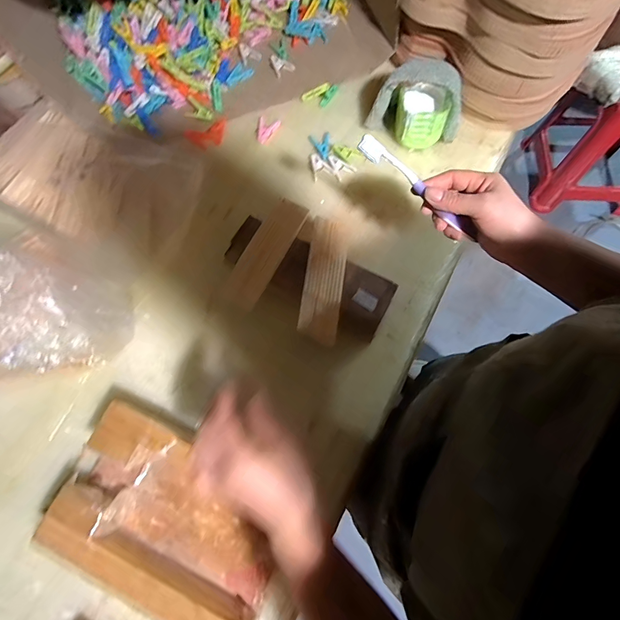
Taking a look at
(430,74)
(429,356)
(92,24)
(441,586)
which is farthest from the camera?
(429,356)

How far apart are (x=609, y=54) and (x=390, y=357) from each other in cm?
117.7

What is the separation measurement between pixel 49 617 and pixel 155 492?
0.181m

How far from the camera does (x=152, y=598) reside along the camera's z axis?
1.409ft

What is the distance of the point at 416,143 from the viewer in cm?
62.8

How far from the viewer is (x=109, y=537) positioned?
475mm

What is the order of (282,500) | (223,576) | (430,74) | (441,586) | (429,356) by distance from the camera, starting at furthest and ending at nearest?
(429,356)
(430,74)
(223,576)
(282,500)
(441,586)

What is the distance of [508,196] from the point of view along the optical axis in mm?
364

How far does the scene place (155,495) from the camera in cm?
51.0

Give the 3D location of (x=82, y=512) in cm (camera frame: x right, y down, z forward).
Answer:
(-26.3, 23.4, 46.3)

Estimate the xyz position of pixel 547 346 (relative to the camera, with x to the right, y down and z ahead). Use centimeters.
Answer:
(16.5, 2.5, 25.5)

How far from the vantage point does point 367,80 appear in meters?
0.705

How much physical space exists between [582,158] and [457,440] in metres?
1.412

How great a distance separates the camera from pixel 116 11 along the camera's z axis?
26.47 inches

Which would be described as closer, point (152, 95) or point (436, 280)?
point (436, 280)

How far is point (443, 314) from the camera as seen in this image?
1366 millimetres

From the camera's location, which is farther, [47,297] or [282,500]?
[47,297]

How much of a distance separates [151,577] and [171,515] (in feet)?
0.228

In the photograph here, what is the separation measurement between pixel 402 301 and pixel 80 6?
797 mm

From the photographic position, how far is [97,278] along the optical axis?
548 mm

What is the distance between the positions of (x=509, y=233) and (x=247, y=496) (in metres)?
0.355

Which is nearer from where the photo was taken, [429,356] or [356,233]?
[356,233]

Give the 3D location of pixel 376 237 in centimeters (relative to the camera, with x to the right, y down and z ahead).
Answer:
(11.2, -12.2, 60.7)
